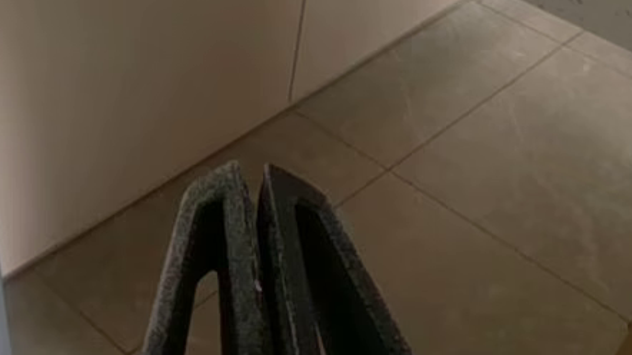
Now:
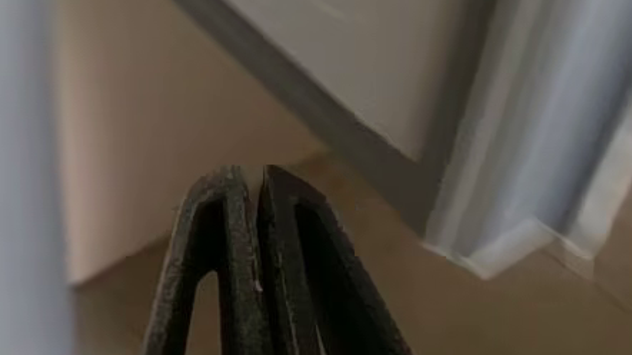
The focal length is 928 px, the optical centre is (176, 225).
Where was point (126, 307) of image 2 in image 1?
[56, 295]
